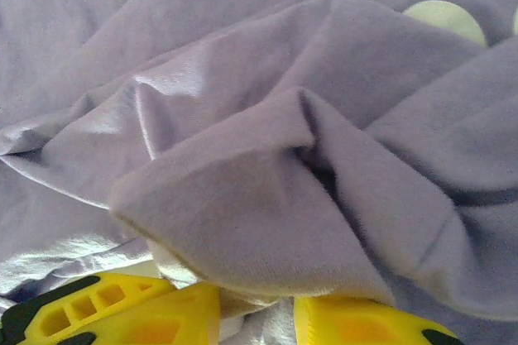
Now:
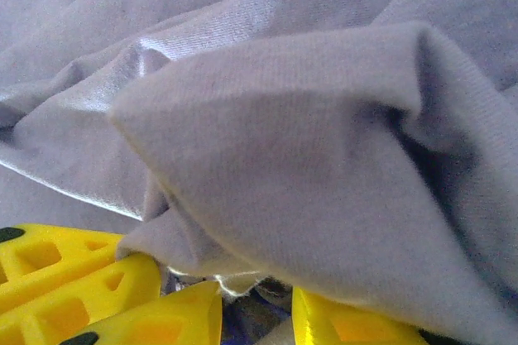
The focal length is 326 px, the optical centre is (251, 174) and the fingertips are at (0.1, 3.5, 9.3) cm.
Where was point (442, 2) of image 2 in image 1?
[339, 45]
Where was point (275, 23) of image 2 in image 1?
[230, 62]
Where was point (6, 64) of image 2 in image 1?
[33, 97]
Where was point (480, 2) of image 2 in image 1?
[366, 43]
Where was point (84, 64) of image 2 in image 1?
[94, 95]
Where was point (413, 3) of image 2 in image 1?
[321, 47]
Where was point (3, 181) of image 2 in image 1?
[35, 194]
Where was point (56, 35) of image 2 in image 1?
[71, 73]
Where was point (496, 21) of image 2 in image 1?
[381, 55]
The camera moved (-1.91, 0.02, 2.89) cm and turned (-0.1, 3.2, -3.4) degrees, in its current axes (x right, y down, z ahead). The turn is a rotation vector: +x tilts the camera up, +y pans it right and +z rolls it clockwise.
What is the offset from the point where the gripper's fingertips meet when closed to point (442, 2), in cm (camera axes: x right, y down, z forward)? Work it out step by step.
Match in image 1: (339, 45)
Lens distortion: small
Corrected for the turn = (339, 45) rotated by (0.1, -3.2, 3.4) degrees = (327, 51)
Disparity in x = 327 - 442 = -115 px
Pixels from centre = 327 - 251 = 76 px
Depth = (focal length × move right - pixels from centre × move ahead) / disparity = (326 × (-1.91) - 76 × 2.89) / (-115) = (-622.66 - 219.64) / (-115) = -842.3 / (-115) = 7.3 cm
Right of the camera = (x - centre x) × depth / focal length = (442 - 251) × 7.3 / 326 = 4.3 cm
Down from the camera = (y - centre y) × depth / focal length = (2 - 174) × 7.3 / 326 = -3.9 cm
From the fingertips = (right, down, depth) - fingertips = (4.3, -3.9, 7.3) - (0.1, 3.5, 9.3) = (4.2, -7.4, -2.0) cm
Between the fingers? no
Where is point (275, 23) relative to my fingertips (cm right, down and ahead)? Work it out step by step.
Match in image 1: (230, 62)
Lens distortion: small
Corrected for the turn = (230, 62) rotated by (0.1, -3.2, 3.4) degrees = (218, 59)
Disparity in x = 218 - 275 = -57 px
Pixels from centre = 218 - 251 = -33 px
Depth = (focal length × move right - pixels from centre × move ahead) / disparity = (326 × (-1.91) - (-33) × 2.89) / (-57) = (-622.66 - (-95.37)) / (-57) = -527.29 / (-57) = 9.3 cm
Right of the camera = (x - centre x) × depth / focal length = (275 - 251) × 9.3 / 326 = 0.7 cm
Down from the camera = (y - centre y) × depth / focal length = (23 - 174) × 9.3 / 326 = -4.3 cm
From the fingertips = (right, down, depth) - fingertips = (0.7, -4.3, 9.3) - (0.1, 3.5, 9.3) = (0.6, -7.8, 0.0) cm
Between the fingers? no
